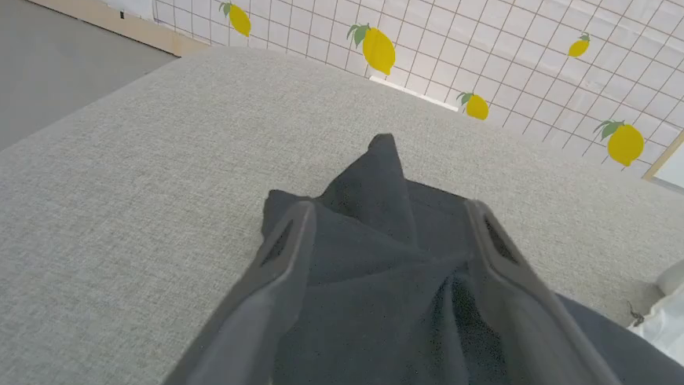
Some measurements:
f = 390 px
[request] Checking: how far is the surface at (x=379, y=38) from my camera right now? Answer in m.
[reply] 0.843 m
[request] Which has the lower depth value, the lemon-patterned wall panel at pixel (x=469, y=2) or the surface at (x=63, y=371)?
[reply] the surface at (x=63, y=371)
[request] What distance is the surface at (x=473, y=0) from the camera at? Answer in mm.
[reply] 738 mm
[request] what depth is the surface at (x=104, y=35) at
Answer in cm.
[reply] 106.0 cm
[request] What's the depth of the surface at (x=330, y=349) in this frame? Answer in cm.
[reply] 16.9 cm
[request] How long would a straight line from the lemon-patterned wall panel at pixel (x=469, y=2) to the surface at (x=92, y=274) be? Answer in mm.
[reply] 786 mm
